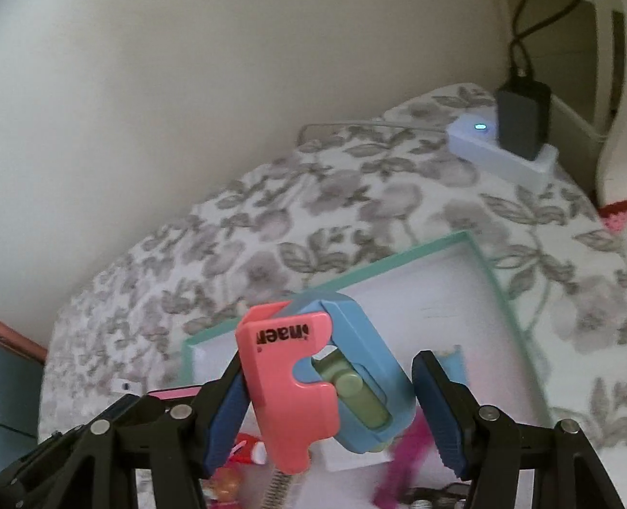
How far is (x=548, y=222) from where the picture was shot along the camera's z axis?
7.86 inches

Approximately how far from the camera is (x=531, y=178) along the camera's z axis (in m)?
0.213

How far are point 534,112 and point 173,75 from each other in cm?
45.2

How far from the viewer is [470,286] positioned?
0.682ft

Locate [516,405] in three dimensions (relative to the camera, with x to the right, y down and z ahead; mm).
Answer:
(136, 100, 146)

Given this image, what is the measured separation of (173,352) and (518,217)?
0.407 meters

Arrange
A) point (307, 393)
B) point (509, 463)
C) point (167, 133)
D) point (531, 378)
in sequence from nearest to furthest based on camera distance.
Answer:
point (509, 463) → point (307, 393) → point (531, 378) → point (167, 133)

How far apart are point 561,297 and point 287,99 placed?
42.3cm

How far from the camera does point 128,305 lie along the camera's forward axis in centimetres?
45.0

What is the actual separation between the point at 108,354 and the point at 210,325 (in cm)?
29.3

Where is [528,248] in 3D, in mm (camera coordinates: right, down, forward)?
(178, -8, 200)

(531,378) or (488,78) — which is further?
(488,78)

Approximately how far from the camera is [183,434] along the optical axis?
0.204 ft

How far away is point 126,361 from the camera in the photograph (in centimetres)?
37.5

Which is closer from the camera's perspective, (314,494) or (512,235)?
(314,494)

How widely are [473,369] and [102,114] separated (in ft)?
1.985

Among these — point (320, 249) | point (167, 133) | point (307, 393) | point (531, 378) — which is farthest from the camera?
point (167, 133)

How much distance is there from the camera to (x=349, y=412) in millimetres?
99

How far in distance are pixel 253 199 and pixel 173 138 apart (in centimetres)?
19.5

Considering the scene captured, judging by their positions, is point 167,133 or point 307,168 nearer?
point 307,168

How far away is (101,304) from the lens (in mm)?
527

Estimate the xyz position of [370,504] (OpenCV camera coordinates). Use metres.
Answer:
(0.038, 0.178, 0.153)

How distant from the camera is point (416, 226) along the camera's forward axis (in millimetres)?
262
